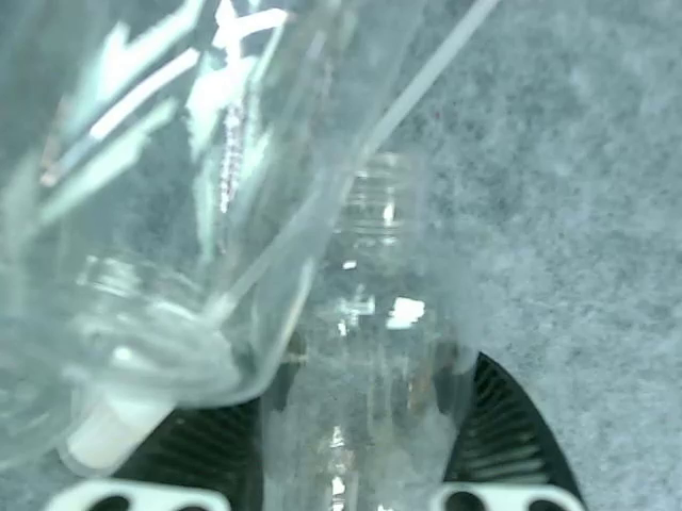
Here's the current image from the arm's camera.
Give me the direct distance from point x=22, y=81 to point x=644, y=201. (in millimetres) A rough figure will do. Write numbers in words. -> one hundred forty-one millimetres
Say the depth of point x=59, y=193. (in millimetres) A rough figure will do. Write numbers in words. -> one hundred twelve millimetres
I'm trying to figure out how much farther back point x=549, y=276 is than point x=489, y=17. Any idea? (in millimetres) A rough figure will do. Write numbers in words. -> twenty-two millimetres
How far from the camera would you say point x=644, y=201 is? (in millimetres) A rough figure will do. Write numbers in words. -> one hundred thirteen millimetres
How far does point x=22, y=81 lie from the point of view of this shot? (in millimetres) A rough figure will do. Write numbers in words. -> one hundred three millimetres
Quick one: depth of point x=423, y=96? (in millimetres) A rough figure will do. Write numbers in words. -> one hundred two millimetres
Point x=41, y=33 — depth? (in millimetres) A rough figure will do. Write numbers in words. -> ninety-nine millimetres
